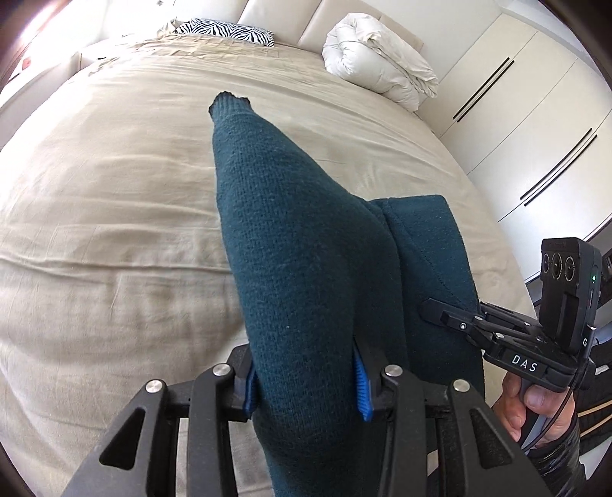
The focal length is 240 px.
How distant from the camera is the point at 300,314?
88 mm

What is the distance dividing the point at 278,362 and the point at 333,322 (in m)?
0.027

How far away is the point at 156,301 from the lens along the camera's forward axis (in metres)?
0.165

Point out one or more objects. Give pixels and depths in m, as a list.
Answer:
- teal sweater [306, 267]: 0.094 m
- bed [114, 229]: 0.171 m

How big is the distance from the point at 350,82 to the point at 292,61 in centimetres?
33.1

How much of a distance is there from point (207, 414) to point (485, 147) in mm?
2124

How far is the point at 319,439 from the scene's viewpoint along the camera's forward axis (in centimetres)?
7.7

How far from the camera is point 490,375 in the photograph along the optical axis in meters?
0.315

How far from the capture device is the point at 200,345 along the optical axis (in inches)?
6.56

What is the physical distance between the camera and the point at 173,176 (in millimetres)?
228

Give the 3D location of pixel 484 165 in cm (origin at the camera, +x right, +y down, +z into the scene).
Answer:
(140.9, -75.5, 131.1)

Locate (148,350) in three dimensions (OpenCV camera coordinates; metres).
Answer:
(-0.122, 0.070, 0.144)

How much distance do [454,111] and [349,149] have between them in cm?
193.6

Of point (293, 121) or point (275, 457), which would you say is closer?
point (275, 457)

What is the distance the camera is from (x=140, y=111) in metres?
0.259

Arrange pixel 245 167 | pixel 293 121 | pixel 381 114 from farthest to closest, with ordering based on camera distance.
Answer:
pixel 381 114 → pixel 293 121 → pixel 245 167

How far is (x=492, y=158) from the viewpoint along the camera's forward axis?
4.047ft

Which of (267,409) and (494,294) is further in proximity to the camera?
(494,294)
